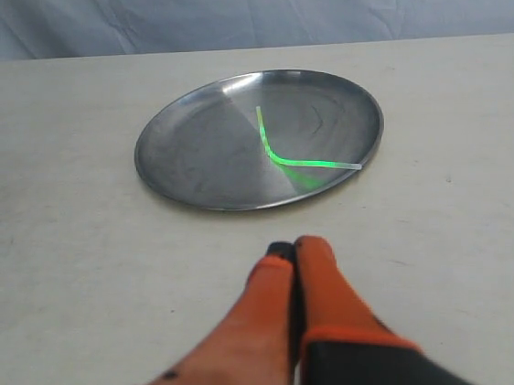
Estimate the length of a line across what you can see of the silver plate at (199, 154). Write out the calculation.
Physical size ≈ 25.0 cm
Opposite edges: (135, 165), (381, 115)
Apparent size = √((381 − 135)² + (165 − 115)²) = 251 px
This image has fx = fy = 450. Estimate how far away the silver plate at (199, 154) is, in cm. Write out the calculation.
Depth = focal length × physical size / apparent size = 450 × 25.0 / 251 = 44.8 cm
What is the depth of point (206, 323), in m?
0.302
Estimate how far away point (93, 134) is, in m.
0.531
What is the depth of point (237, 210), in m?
0.378
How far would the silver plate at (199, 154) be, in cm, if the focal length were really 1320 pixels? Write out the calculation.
Depth = focal length × physical size / apparent size = 1320 × 25.0 / 251 = 131.5 cm
